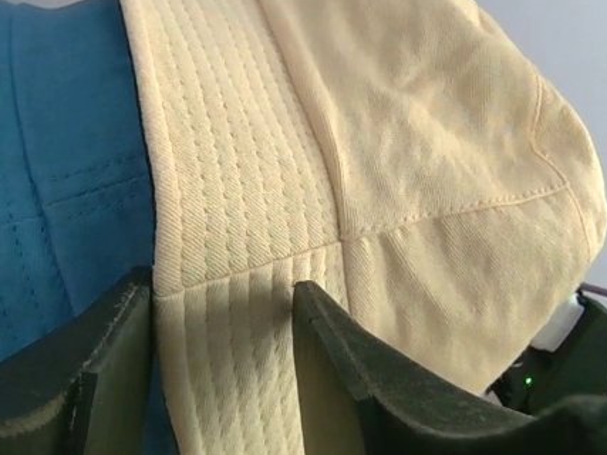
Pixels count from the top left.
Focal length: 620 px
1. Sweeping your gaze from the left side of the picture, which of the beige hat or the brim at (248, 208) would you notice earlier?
the brim
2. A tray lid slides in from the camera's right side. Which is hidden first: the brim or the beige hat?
the beige hat
